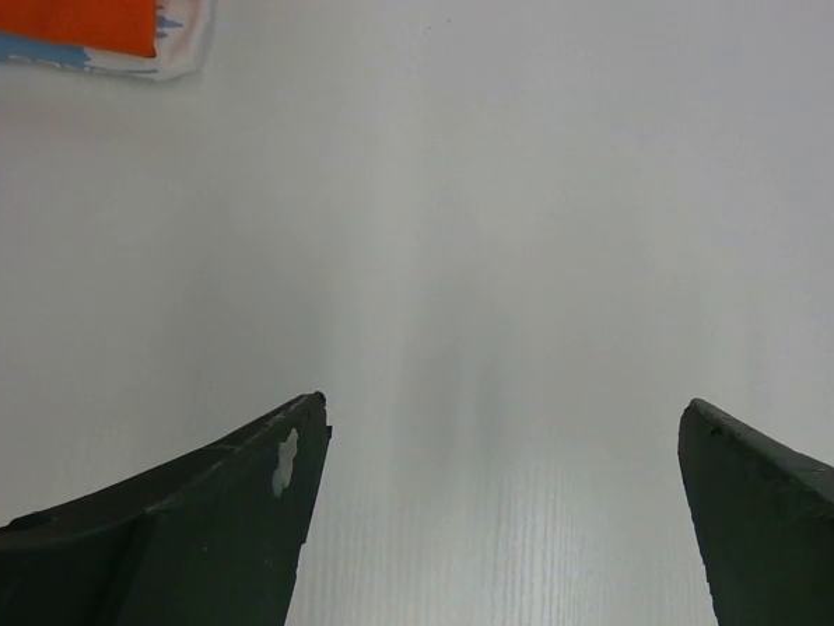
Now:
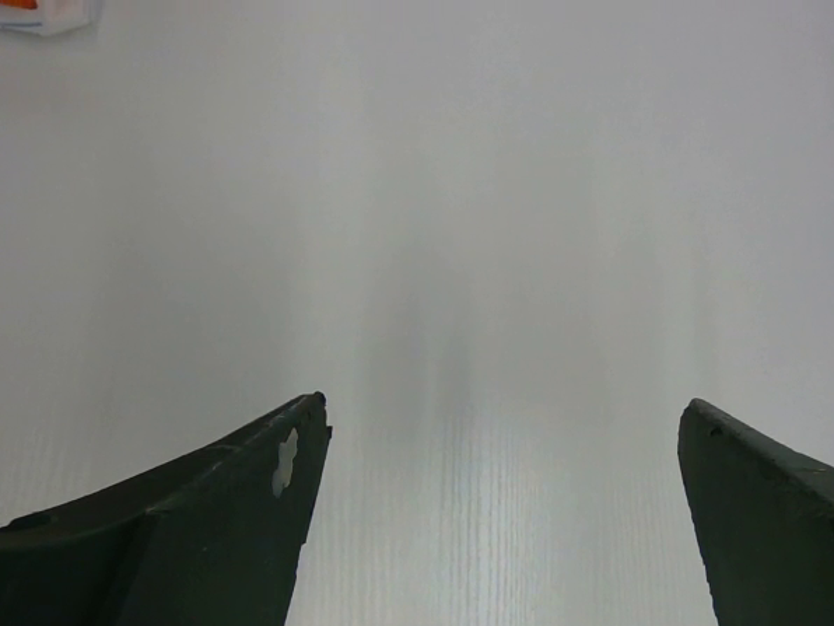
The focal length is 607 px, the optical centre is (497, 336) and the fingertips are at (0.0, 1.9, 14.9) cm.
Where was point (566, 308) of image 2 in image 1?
[610, 329]
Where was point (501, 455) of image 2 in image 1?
[550, 480]
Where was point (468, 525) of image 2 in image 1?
[522, 551]
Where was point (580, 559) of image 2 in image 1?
[632, 590]
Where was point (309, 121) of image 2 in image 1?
[374, 148]
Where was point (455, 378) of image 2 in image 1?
[499, 400]
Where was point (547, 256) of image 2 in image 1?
[592, 276]
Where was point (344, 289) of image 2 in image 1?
[389, 308]
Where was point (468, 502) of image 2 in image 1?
[522, 527]
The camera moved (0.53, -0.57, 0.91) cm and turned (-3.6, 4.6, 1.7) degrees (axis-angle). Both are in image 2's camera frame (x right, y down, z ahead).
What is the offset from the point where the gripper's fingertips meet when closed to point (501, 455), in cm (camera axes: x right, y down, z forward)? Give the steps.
Same point in image 1: (550, 480)
Lens distortion: small, but the point shifts too little to triangulate reliably
Depth ~ 31.4 cm
Right of the camera = (x - centre x) * depth / focal length = (501 - 497) * 31.4 / 607 = 0.2 cm
Down from the camera = (y - centre y) * depth / focal length = (455 - 336) * 31.4 / 607 = 6.2 cm
Offset = (right, down, depth) - fingertips = (0.2, 6.2, 31.4) - (0.0, 1.9, 14.9) = (0.2, 4.3, 16.5) cm
Would closing now pinch that exact spot? no
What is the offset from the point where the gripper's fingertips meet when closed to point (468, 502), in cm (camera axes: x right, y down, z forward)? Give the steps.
Same point in image 1: (522, 527)
Lens distortion: small
Corrected for the turn = (522, 527) rotated by (3.6, -4.6, -1.7) degrees = (478, 486)
Disparity in y = 486 - 502 = -16 px
Pixels from centre = 486 - 336 = 150 px
Depth = (focal length * move down - pixels from centre * move ahead) / disparity = (607 * (-0.57) - 150 * 0.91) / (-16) = (-345.99 - 136.5) / (-16) = -482.49 / (-16) = 30.2 cm
Right of the camera = (x - centre x) * depth / focal length = (468 - 497) * 30.2 / 607 = -1.4 cm
Down from the camera = (y - centre y) * depth / focal length = (502 - 336) * 30.2 / 607 = 8.3 cm
Offset = (right, down, depth) - fingertips = (-1.4, 8.3, 30.2) - (0.0, 1.9, 14.9) = (-1.4, 6.4, 15.3) cm
Would closing now pinch that exact spot? no
